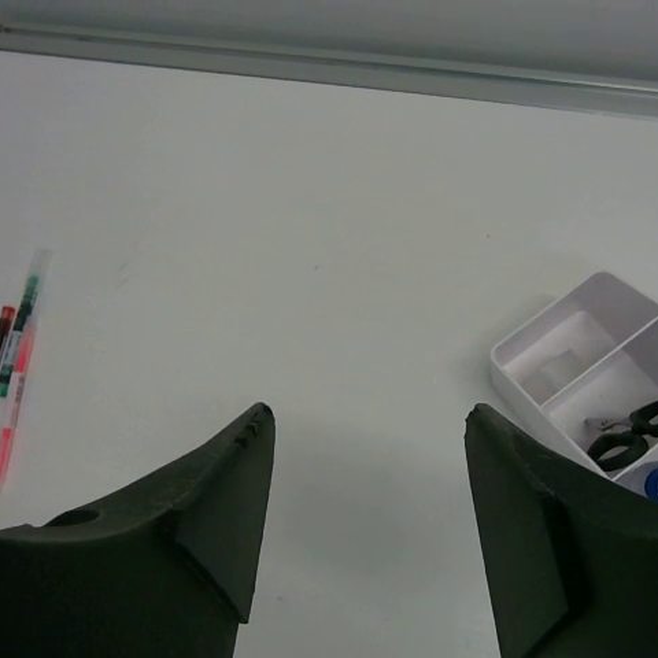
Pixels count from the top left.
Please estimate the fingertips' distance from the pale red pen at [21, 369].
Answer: roughly 43.9 cm
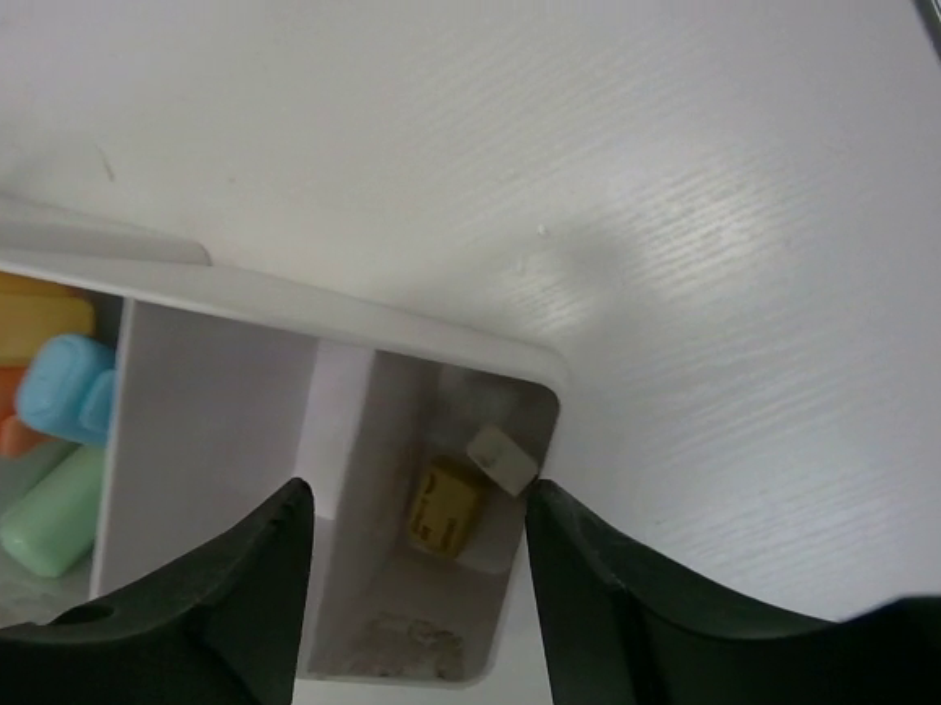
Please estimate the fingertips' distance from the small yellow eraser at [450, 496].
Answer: roughly 7.9 cm
